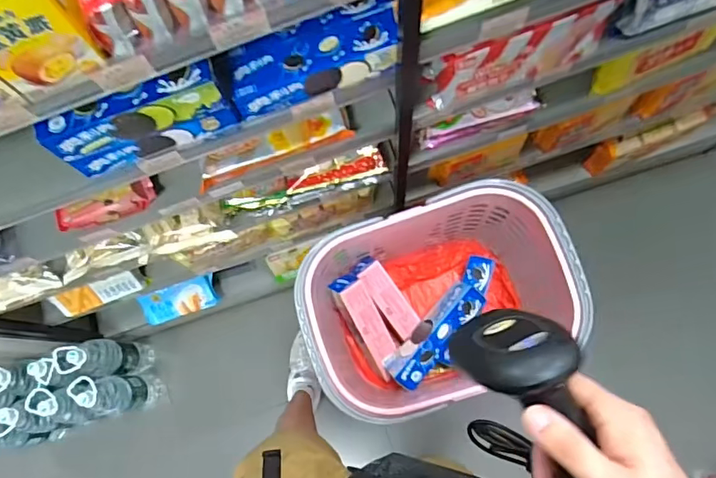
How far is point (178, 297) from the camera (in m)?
1.330
